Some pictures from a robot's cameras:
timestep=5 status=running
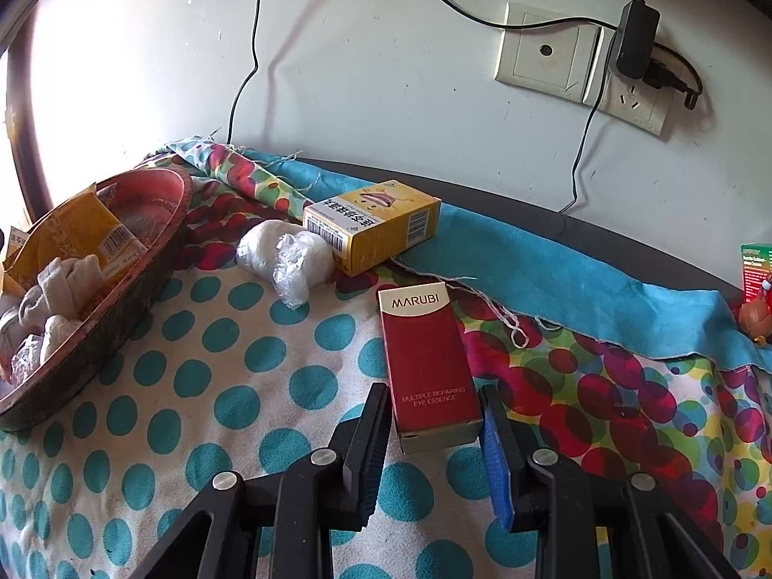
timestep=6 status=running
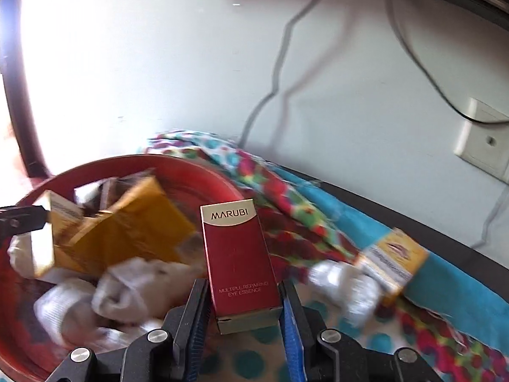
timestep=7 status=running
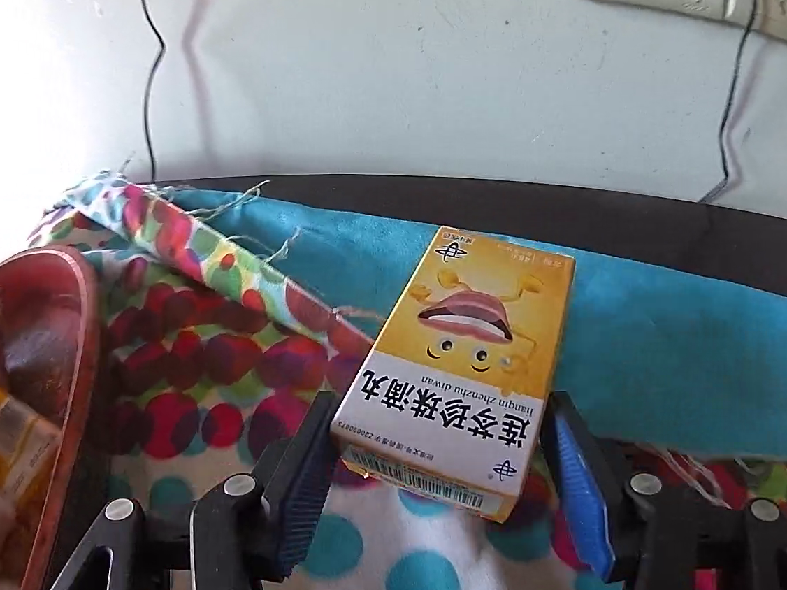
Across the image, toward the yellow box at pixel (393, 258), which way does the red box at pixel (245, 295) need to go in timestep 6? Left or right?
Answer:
right
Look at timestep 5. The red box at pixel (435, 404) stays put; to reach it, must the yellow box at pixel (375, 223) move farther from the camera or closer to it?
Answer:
closer
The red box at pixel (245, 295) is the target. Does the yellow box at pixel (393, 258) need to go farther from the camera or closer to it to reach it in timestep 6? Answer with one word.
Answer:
closer
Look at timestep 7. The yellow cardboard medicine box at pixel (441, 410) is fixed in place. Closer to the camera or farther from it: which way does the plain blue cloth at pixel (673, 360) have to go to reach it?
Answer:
closer
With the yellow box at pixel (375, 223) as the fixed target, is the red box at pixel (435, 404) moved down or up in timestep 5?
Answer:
up
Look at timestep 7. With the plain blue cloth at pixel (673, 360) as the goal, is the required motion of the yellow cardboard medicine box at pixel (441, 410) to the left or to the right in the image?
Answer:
right
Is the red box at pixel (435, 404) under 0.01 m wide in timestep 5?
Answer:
no
